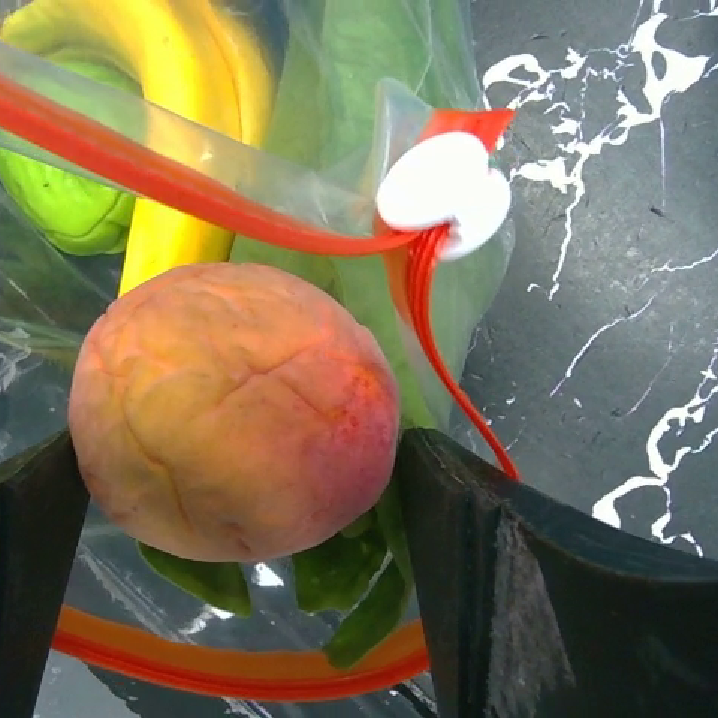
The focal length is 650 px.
What's the distance between the gripper's fingertips and the peach?
[1] 3.8 centimeters
[2] 2.3 centimeters
1

